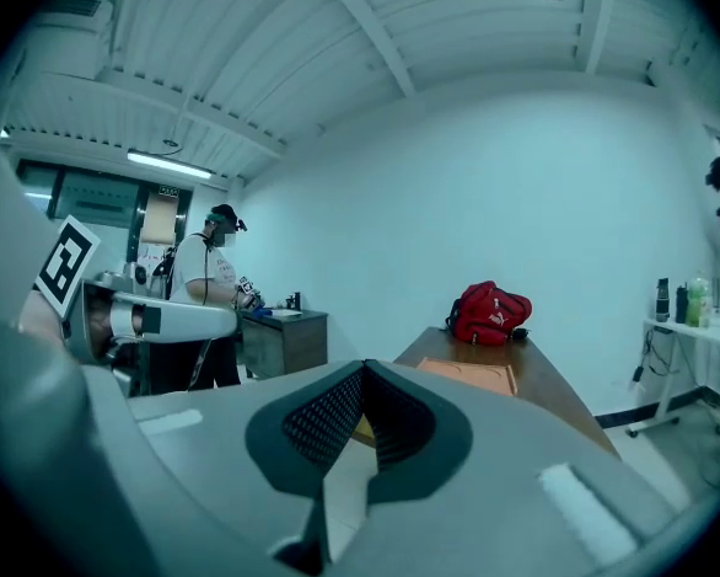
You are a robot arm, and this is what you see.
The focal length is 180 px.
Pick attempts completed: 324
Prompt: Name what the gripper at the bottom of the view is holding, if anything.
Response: Nothing, as far as I can see

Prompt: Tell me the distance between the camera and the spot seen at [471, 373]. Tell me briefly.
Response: 41.0 centimetres, roughly.

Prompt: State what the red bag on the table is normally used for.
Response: Carrying personal belongings

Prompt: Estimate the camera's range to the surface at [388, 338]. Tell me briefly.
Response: Looks like 132.5 centimetres.

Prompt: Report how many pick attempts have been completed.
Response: 324 pick attempts have been completed.

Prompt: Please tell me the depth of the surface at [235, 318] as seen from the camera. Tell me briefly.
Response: About 15.3 centimetres.

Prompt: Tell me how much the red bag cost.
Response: Can't tell from the photo

